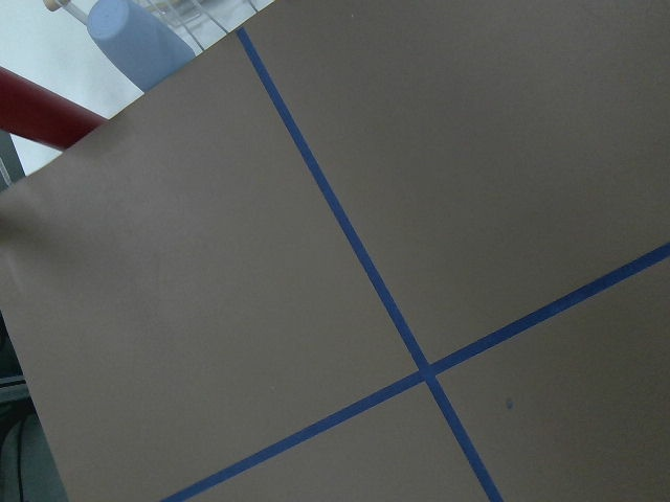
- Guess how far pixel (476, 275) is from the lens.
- About 0.426 metres from the camera.
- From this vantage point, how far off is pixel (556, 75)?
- Depth: 0.424 metres.
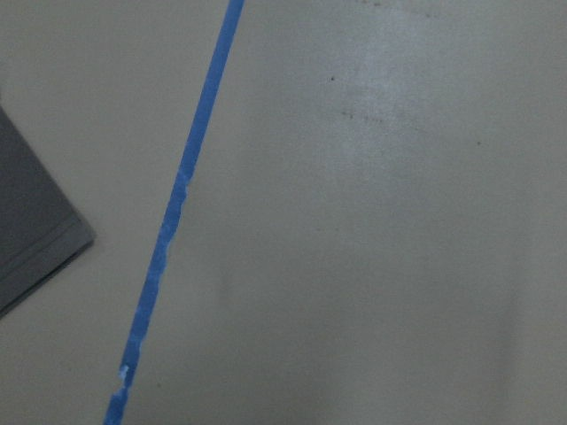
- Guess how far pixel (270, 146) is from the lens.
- About 0.262 metres from the camera.
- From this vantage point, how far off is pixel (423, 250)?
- Depth: 0.249 metres.
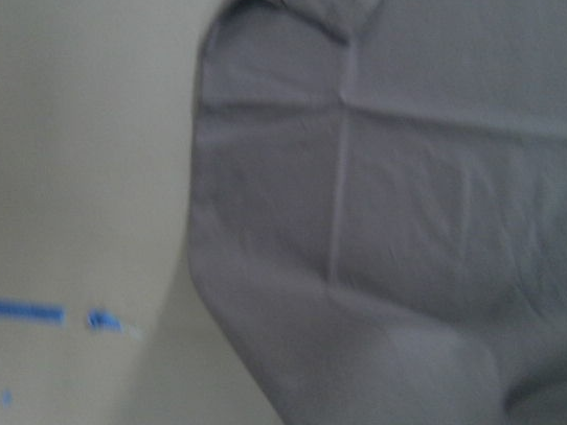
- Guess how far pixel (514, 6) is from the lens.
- About 0.383 metres from the camera.
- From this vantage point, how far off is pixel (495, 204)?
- Depth: 0.360 metres.
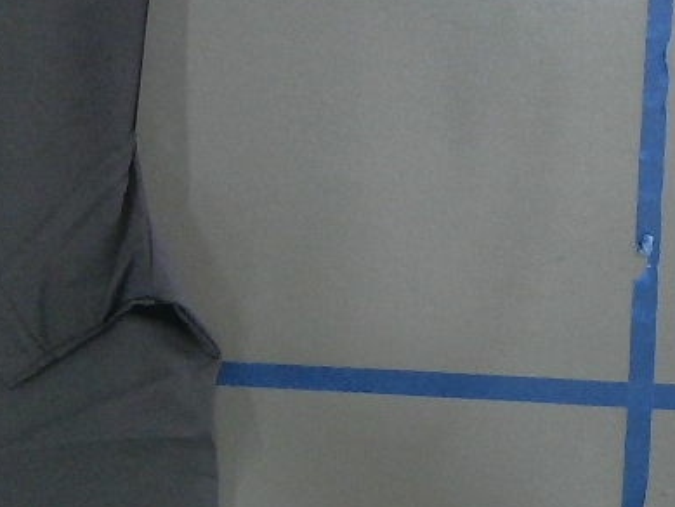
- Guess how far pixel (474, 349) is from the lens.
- About 0.317 metres from the camera.
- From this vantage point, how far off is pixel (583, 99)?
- Depth: 0.308 metres.
